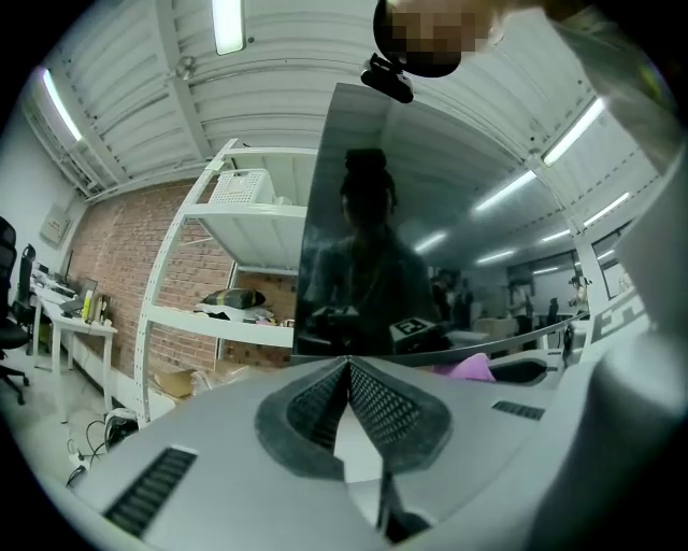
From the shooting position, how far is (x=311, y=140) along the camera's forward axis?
4.626 ft

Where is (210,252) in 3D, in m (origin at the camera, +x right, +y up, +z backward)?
(-1.137, 0.218, -1.161)

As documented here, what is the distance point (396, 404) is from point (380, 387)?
1.2 cm

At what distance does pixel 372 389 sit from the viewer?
8.0 centimetres

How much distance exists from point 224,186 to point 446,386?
90.0 centimetres

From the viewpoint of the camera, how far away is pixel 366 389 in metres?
0.085

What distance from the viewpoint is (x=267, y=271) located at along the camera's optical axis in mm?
1024

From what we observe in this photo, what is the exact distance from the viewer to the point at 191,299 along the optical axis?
3.278 feet

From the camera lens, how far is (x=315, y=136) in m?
1.368

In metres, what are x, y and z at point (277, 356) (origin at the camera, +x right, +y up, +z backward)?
(-0.412, -0.502, -0.933)

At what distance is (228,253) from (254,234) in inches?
13.79

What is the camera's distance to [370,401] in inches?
3.17

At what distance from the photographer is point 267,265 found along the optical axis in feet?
3.163

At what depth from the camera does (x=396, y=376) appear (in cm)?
7.6

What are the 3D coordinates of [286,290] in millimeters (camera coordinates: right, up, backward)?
(-374, -82, -1046)
